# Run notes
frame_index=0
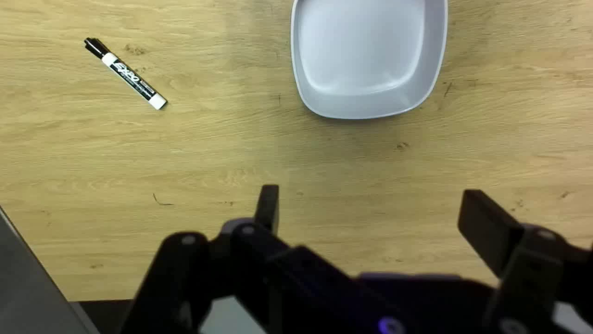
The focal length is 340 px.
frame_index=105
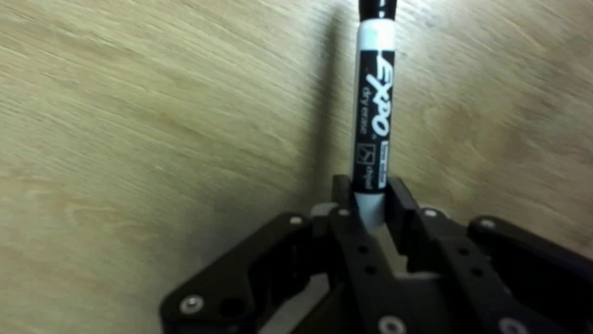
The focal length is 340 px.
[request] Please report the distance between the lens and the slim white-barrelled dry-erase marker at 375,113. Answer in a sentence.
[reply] The estimated depth of the slim white-barrelled dry-erase marker at 375,113 from the camera is 0.153 m.
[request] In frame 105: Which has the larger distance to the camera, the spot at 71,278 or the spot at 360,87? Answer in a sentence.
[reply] Of the spot at 71,278 and the spot at 360,87, the one sitting further away is the spot at 71,278.
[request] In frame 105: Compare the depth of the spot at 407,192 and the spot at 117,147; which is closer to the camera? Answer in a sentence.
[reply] Measured from the camera, the closer of the spot at 407,192 and the spot at 117,147 is the spot at 407,192.
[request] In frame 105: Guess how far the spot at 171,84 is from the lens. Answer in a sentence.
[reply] The spot at 171,84 has a depth from the camera of 0.219 m.
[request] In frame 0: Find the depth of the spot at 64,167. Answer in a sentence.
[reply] The spot at 64,167 is at a depth of 0.558 m.
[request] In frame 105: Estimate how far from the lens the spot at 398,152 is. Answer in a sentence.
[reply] The spot at 398,152 appears at a camera distance of 0.229 m.
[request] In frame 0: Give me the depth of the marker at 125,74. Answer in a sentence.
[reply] The marker at 125,74 is at a depth of 0.468 m.
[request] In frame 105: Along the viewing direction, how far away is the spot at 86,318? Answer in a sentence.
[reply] The z-distance from the camera to the spot at 86,318 is 0.271 m.
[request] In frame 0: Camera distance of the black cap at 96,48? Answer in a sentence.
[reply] The z-distance from the camera to the black cap at 96,48 is 0.448 m.
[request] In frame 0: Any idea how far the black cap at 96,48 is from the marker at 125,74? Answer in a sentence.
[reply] The segment joining the black cap at 96,48 and the marker at 125,74 has a length of 0.046 m.
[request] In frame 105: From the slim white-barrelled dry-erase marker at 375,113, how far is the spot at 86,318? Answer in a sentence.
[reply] As the crow flies, the slim white-barrelled dry-erase marker at 375,113 to the spot at 86,318 is 0.275 m.
